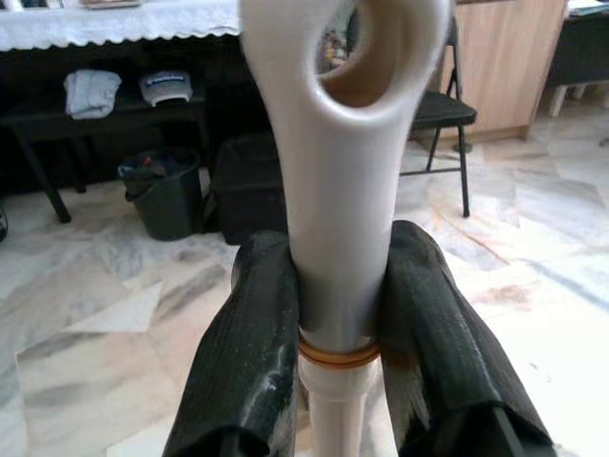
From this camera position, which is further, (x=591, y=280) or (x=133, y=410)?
(x=591, y=280)

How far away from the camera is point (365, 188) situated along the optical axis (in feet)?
0.21

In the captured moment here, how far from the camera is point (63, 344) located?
1.02 meters

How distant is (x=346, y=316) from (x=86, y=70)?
1.52m

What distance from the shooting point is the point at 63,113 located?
124.4 centimetres

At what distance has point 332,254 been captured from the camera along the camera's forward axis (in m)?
0.07

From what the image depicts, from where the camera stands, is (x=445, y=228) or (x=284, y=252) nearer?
(x=284, y=252)

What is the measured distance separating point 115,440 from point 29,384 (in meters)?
0.29

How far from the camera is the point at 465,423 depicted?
7.8 cm

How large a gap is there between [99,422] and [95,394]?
0.238ft

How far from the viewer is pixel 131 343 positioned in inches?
39.79

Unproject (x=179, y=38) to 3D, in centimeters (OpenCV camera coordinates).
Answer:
(-44.4, -65.1, 133.9)

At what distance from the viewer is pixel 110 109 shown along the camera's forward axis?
4.168 ft

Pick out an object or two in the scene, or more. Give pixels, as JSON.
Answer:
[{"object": "broom", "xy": [343, 143]}]

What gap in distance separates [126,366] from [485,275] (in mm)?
1020

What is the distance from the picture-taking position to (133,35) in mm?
1242

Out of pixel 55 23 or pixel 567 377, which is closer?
pixel 567 377

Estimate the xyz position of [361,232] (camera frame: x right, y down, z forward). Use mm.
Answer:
(10, 1, 71)
